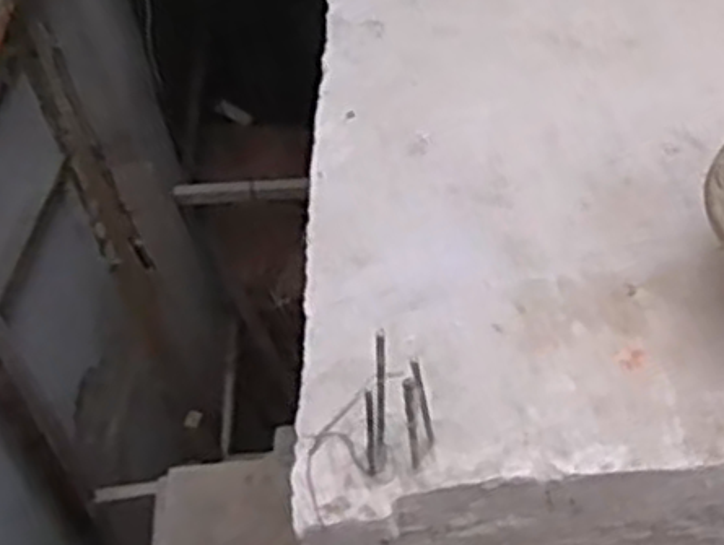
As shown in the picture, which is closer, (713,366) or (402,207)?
(713,366)

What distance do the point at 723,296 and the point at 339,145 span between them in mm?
489

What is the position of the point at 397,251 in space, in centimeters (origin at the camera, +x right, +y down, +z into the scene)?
(4.0, -2.3, 108.1)

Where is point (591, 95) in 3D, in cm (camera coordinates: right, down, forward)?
(27.9, -21.6, 118.0)

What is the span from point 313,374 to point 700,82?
1.940ft

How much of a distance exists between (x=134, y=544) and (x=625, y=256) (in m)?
2.03

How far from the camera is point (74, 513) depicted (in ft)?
8.86

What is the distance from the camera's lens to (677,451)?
0.88 metres

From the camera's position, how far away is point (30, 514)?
243.1cm

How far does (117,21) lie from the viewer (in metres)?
2.84

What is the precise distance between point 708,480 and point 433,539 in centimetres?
26.8

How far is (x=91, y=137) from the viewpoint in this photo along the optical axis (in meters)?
2.80

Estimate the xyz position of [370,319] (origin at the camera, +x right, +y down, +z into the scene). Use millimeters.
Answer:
(10, 48, 1030)

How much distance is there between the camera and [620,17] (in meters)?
1.26

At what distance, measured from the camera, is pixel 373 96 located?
1241 millimetres

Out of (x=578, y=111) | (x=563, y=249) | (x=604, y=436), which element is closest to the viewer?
(x=604, y=436)

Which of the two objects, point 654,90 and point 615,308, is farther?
point 654,90

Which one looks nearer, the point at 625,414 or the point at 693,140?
the point at 625,414

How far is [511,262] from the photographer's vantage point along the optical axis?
1.04m

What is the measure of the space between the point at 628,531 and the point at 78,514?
2.07m

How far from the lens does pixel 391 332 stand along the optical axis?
1.01 meters

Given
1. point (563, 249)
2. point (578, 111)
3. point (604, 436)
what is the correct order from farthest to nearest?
point (578, 111)
point (563, 249)
point (604, 436)

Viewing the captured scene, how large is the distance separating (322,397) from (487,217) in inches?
10.80
